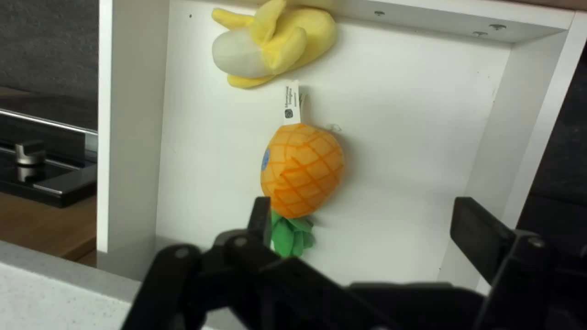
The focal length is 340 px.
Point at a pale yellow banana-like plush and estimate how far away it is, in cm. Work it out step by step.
Location: (274, 40)
Endpoints: (213, 51), (335, 31)
Apparent size = √((335 − 213)² + (51 − 31)²) = 124 px
Real size ≈ 12.7 cm
Distance = focal length × real size / apparent size = 340 × 12.7 / 124 = 34.8 cm
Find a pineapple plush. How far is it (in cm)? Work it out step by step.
Location: (302, 165)
Endpoints: (260, 178), (324, 201)
Apparent size = √((324 − 260)² + (201 − 178)²) = 68 px
Real size ≈ 7.0 cm
Distance = focal length × real size / apparent size = 340 × 7.0 / 68 = 35.0 cm
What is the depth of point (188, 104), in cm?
40.1
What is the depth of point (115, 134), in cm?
33.8
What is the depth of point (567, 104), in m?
0.948
